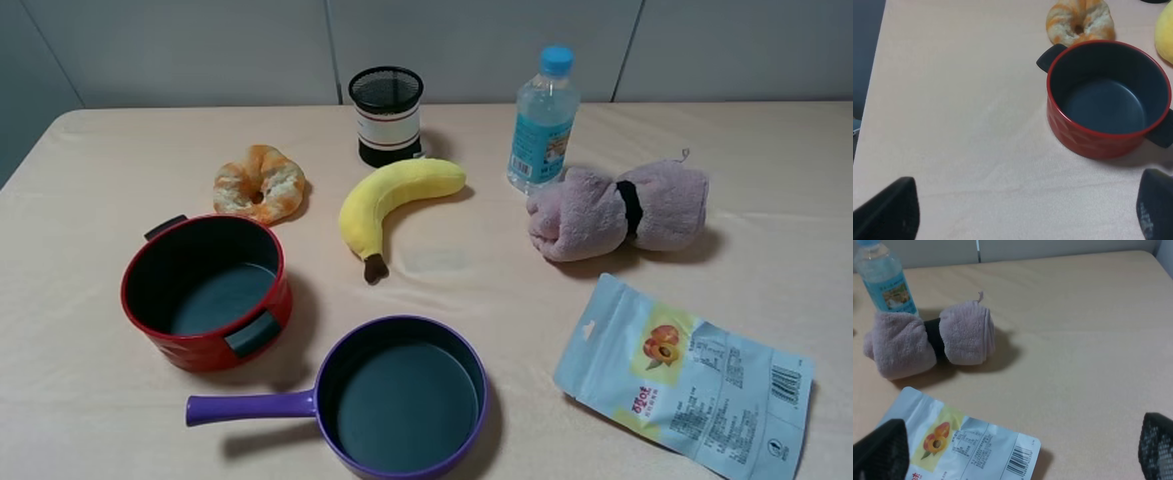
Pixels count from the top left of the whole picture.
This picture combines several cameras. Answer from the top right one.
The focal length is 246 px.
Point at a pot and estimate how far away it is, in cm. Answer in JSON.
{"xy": [1088, 135], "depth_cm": 29.4}
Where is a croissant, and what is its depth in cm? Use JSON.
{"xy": [1080, 22], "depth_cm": 44.0}
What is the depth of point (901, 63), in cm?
45.0
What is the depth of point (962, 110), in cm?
38.9
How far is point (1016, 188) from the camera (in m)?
0.320
